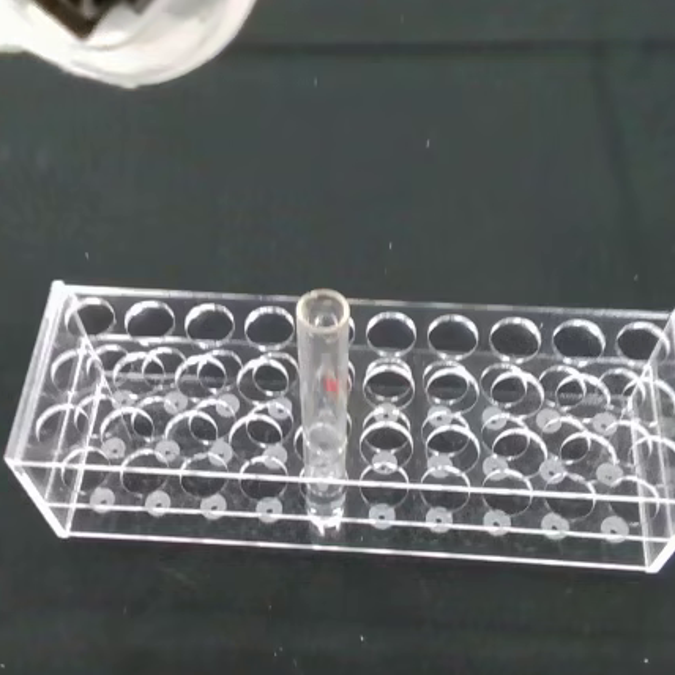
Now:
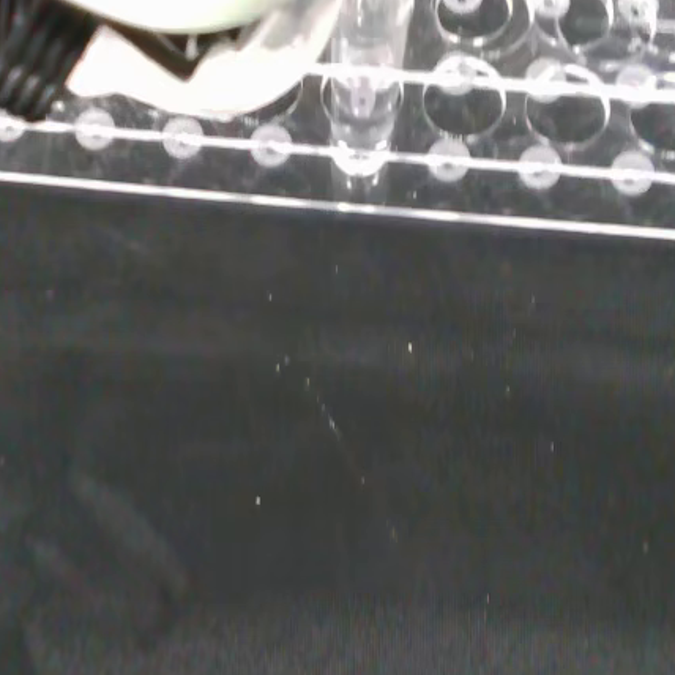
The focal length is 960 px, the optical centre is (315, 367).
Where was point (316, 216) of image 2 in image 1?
[299, 553]
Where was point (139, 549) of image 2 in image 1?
out of view
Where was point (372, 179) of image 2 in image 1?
[334, 529]
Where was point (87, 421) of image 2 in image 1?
out of view
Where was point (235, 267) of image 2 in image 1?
[246, 587]
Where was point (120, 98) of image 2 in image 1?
[175, 490]
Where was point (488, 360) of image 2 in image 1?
[413, 645]
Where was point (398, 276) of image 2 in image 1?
[352, 590]
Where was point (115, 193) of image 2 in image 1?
[169, 542]
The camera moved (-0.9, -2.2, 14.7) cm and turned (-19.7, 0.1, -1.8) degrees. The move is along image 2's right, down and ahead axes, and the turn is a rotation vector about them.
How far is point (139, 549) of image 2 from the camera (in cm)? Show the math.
In image 1: out of view, so can't triangulate
Depth by eye ≈ 24.0 cm
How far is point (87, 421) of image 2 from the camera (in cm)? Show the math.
In image 1: out of view, so can't triangulate
Depth by eye ≈ 24.8 cm
